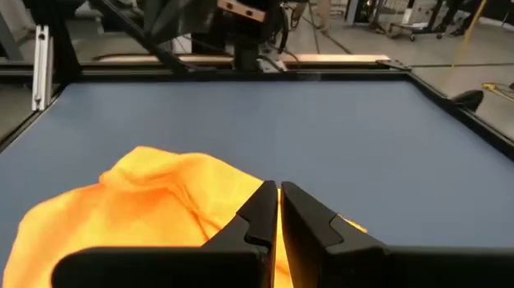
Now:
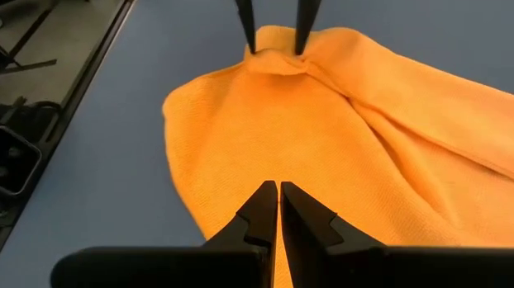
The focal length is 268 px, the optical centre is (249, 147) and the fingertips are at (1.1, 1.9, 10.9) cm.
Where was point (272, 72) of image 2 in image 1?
[136, 186]
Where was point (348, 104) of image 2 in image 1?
[194, 218]
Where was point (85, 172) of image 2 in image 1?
out of view
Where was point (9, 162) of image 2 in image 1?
out of view
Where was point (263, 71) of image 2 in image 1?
[129, 186]
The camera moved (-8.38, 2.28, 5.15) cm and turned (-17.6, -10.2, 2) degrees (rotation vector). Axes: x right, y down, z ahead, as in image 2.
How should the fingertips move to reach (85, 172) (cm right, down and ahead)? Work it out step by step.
In image 1: out of view, so can't triangulate
Depth by eye ≈ 23.8 cm
Right of the camera ≈ -14.8 cm
Down from the camera ≈ 2.3 cm
Offset = (right, down, depth) - fingertips = (-14.8, 2.3, 23.8) - (1.1, 1.9, 10.9) = (-15.9, 0.4, 12.9) cm
Between the fingers? no
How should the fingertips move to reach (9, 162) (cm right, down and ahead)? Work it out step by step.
In image 1: out of view, so can't triangulate
Depth by eye ≈ 22.2 cm
Right of the camera ≈ -20.2 cm
Down from the camera ≈ 1.3 cm
Offset = (right, down, depth) - fingertips = (-20.2, 1.3, 22.2) - (1.1, 1.9, 10.9) = (-21.3, -0.6, 11.3) cm
Between the fingers? no
